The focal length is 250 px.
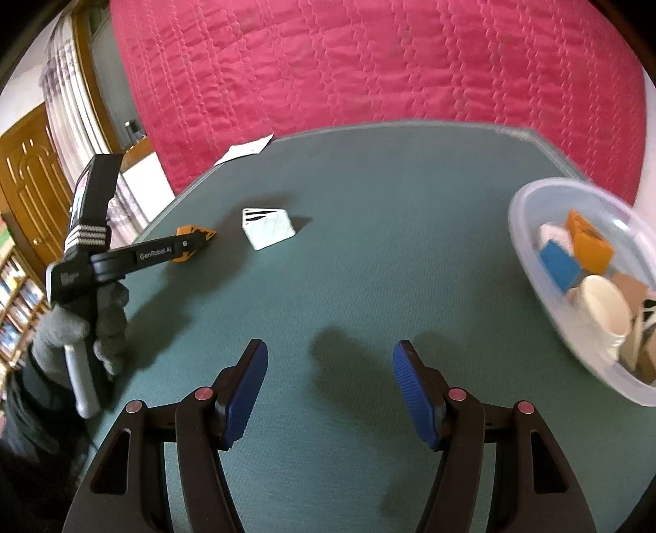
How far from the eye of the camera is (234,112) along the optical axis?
56.5 cm

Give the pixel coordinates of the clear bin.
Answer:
[528,229]

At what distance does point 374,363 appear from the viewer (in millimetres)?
136

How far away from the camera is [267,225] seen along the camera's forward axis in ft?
0.73

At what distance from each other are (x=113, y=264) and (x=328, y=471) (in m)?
0.19

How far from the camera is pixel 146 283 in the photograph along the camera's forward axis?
0.26 metres

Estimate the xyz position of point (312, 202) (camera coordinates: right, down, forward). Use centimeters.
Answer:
(-1.9, -8.5, 27.7)

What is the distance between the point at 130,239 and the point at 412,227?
7.258 feet

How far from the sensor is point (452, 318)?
141 millimetres

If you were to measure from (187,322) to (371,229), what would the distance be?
0.598ft

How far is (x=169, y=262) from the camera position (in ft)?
0.91

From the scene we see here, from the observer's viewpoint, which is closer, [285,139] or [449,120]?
[449,120]

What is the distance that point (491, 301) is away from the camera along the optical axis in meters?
0.14

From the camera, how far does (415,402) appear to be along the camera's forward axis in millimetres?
78

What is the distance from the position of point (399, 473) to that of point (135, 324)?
0.28 m

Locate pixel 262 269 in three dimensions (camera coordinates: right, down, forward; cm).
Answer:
(-5.8, -0.7, 21.7)

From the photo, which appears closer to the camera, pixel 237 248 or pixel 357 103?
pixel 237 248

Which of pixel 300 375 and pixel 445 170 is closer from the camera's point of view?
pixel 300 375
